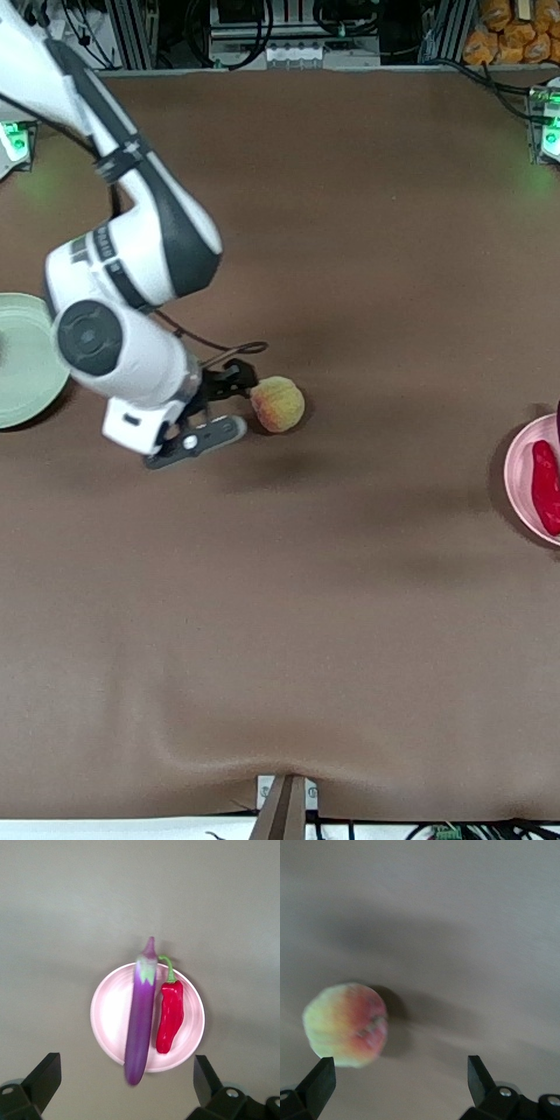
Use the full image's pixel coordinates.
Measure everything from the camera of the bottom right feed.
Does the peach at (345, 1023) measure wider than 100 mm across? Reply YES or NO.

NO.

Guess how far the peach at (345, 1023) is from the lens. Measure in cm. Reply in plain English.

In camera coordinates, the peach at (345, 1023) has a depth of 19.1 cm.

